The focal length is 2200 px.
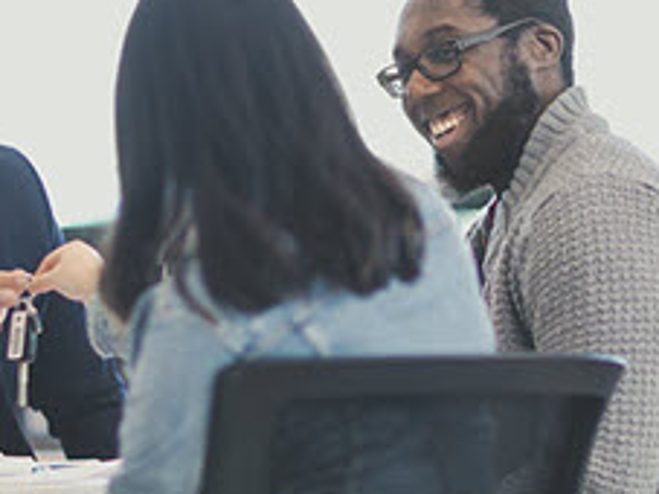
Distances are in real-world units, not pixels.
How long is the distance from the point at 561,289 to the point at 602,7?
574 centimetres

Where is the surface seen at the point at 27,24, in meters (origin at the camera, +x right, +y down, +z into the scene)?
(-1.19, -0.87, 8.71)

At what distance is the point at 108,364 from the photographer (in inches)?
125

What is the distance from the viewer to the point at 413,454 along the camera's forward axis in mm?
1790

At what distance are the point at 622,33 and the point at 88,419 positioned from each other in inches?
208

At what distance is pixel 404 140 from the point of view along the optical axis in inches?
322

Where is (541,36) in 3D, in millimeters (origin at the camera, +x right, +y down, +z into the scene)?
(280, -278, 2900)

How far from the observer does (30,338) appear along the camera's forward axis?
2641 millimetres

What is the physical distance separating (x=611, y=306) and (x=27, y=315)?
682 mm

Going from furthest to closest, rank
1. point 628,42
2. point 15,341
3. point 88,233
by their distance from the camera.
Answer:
point 628,42
point 88,233
point 15,341

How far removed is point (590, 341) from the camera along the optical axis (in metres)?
2.47

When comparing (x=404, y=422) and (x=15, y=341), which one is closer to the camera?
(x=404, y=422)

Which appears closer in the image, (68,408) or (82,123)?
(68,408)

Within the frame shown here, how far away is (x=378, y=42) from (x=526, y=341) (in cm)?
573

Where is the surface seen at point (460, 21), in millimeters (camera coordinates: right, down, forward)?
(170, -293, 2865)

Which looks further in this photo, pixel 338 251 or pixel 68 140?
pixel 68 140

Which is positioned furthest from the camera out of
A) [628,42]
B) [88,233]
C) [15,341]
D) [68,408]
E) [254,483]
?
[628,42]

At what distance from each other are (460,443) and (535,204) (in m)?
0.87

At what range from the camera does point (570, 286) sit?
250 cm

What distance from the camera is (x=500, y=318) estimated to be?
8.78 ft

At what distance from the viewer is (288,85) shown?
73.8 inches

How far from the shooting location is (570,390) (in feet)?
6.06

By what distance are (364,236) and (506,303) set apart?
849 mm
